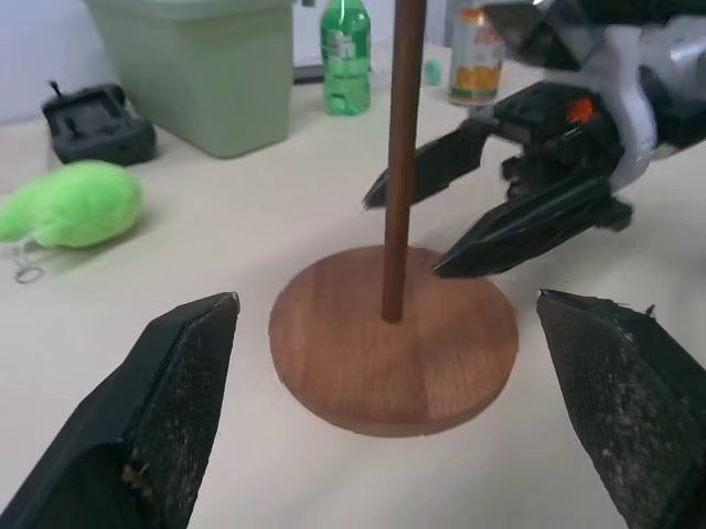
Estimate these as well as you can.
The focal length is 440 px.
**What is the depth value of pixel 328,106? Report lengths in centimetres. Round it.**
54 centimetres

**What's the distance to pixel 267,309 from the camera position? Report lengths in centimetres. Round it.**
27 centimetres

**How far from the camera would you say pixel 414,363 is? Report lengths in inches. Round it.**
9 inches

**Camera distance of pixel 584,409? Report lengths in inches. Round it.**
3 inches

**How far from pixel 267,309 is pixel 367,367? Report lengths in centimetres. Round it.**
8 centimetres

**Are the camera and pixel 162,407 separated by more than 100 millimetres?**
No

